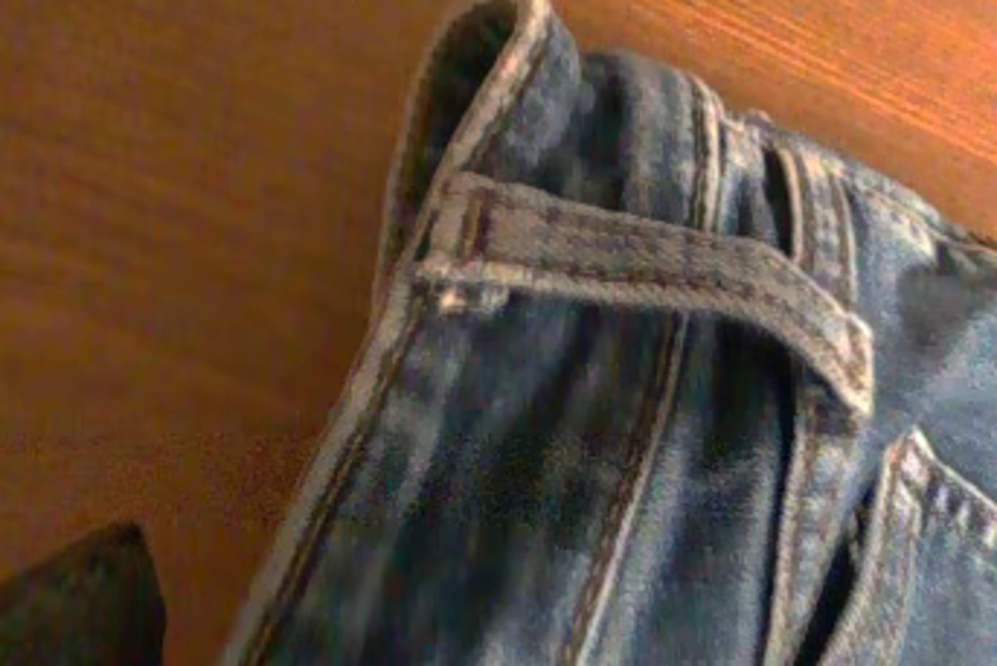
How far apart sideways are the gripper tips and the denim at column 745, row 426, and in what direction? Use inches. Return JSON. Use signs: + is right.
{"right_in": 0.9}
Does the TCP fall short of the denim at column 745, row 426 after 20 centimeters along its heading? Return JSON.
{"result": false}
